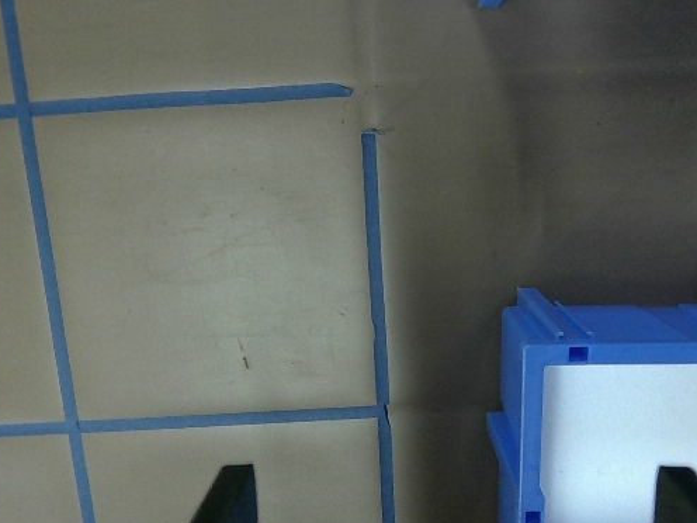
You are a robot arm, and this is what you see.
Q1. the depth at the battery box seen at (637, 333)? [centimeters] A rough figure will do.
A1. 36 cm

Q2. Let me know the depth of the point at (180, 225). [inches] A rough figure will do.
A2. 19 in

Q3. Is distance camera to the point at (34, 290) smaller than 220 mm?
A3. no

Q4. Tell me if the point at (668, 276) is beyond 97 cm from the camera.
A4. no

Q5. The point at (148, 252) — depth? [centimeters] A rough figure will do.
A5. 48 cm

